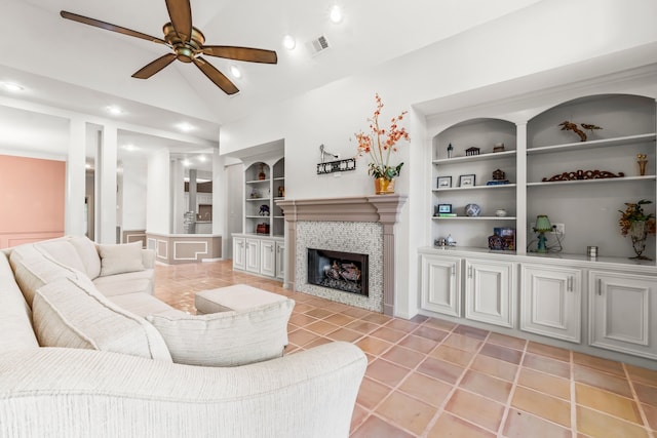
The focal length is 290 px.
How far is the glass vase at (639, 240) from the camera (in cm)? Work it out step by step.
Edge pixels: (637, 220), (640, 260)
Physical size ≈ 37.0 cm
Apparent size = √((640 − 637)² + (260 − 220)²) = 40 px
Depth = focal length × physical size ÷ apparent size = 290 × 37.0 ÷ 40 = 268.2 cm
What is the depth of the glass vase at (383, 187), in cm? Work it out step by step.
Edge pixels: (374, 185), (394, 185)
Physical size ≈ 23.6 cm
Apparent size = 394 − 374 = 20 px
Depth = focal length × physical size ÷ apparent size = 290 × 23.6 ÷ 20 = 342.2 cm
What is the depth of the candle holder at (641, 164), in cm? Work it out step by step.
Edge pixels: (642, 153), (642, 176)
Physical size ≈ 20.5 cm
Apparent size = 176 − 153 = 23 px
Depth = focal length × physical size ÷ apparent size = 290 × 20.5 ÷ 23 = 258.5 cm
